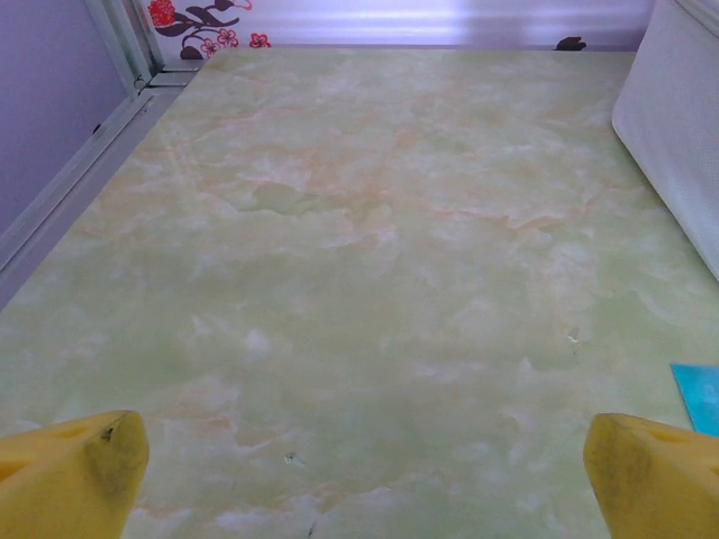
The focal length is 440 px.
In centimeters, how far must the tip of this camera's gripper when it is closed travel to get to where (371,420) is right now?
8.0

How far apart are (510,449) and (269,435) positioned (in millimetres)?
90

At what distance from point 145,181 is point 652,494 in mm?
296

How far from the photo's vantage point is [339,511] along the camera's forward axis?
14.9 cm

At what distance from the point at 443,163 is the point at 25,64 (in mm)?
314

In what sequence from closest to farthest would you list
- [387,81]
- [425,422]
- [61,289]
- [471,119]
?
[425,422], [61,289], [471,119], [387,81]

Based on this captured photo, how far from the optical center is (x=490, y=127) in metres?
0.301

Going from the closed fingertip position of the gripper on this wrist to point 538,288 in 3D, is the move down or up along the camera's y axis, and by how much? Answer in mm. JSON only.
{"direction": "up", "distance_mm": 21}

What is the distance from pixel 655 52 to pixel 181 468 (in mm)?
310

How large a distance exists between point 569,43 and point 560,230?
249 mm

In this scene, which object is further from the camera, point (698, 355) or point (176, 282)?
point (176, 282)

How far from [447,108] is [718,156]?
17.1 cm

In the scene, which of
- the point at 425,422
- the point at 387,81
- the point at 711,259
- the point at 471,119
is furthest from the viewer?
the point at 387,81

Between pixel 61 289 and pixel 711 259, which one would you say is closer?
pixel 711 259

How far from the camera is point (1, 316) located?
0.214 meters

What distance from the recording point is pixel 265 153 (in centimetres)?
29.5

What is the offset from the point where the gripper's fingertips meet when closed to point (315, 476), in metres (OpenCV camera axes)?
(-0.017, 0.045, 0.062)

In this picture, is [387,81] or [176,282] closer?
[176,282]

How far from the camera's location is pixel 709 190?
0.203 metres

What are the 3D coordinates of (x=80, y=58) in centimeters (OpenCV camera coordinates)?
(-23.8, -17.9, 37.2)

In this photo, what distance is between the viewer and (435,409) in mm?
172

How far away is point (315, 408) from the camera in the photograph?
0.175 m

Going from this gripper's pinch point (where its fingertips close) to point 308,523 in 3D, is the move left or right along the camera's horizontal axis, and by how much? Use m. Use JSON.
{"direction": "left", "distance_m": 0.018}

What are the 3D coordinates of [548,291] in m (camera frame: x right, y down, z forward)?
(0.089, 0.010, 0.207)

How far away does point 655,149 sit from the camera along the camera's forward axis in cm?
24.1

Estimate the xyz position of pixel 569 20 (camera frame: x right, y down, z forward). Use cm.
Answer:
(18.0, -21.3, 37.5)

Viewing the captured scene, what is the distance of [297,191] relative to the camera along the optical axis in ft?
0.872
